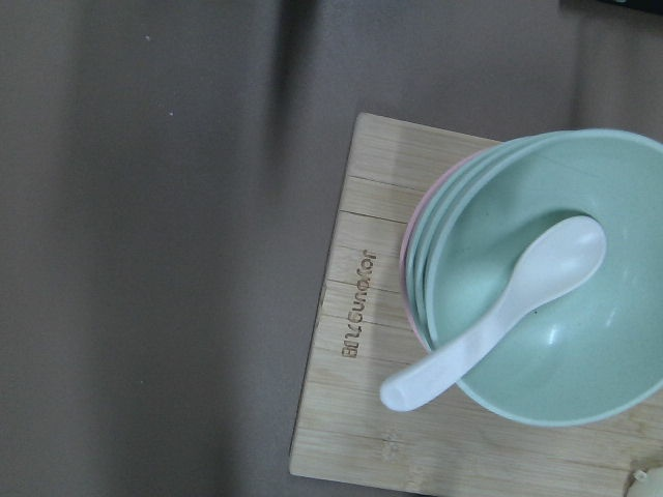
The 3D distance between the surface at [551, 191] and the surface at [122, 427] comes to 30.0cm.
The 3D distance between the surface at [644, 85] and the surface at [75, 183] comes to 38.5cm.
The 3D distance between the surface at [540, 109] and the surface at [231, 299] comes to 24.3cm.
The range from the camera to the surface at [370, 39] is 31.2cm.
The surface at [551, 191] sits 23.7cm from the camera.
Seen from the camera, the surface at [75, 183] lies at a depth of 30.5cm.
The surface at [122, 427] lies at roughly 31.8cm from the camera.
